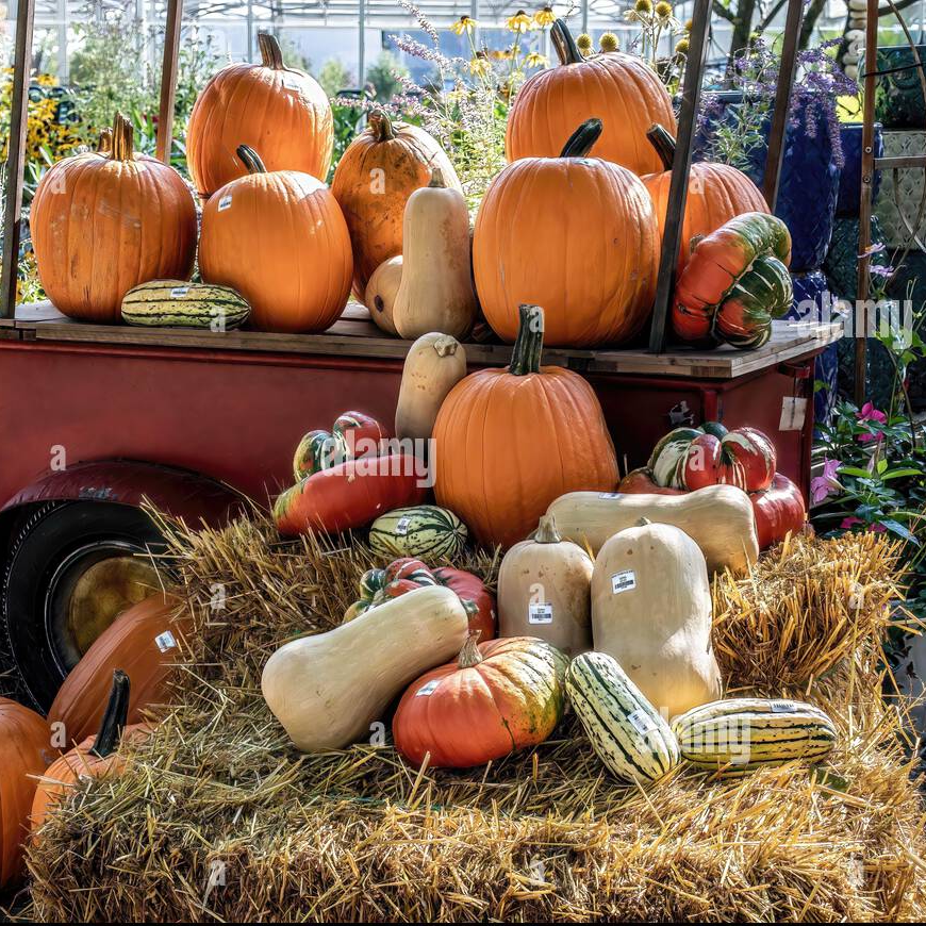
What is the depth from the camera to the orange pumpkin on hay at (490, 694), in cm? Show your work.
Edge pixels: (395, 707), (563, 706)
Physical span parallel to the image plane ≈ 26.6 cm
Span in the image = √((563 - 395)² + (707 - 706)²) = 168 px
Focal length ≈ 1300 px
Distance = focal length · physical span / span in the image = 1300 · 26.6 / 168 = 205.8 cm
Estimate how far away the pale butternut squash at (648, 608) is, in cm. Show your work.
Edge pixels: (646, 521), (668, 720)
Physical span parallel to the image plane ≈ 34.6 cm
Span in the image = √((668 - 646)² + (720 - 521)²) = 200 px
Distance = focal length · physical span / span in the image = 1300 · 34.6 / 200 = 224.9 cm
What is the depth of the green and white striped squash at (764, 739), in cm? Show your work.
Edge pixels: (676, 741), (833, 721)
Physical span parallel to the image plane ≈ 25.1 cm
Span in the image = √((833 - 676)² + (741 - 721)²) = 158 px
Distance = focal length · physical span / span in the image = 1300 · 25.1 / 158 = 206.5 cm
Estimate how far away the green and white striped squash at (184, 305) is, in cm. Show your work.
Edge pixels: (121, 301), (250, 309)
Physical span parallel to the image plane ≈ 31.8 cm
Span in the image = √((250 - 121)² + (309 - 301)²) = 129 px
Distance = focal length · physical span / span in the image = 1300 · 31.8 / 129 = 320.5 cm
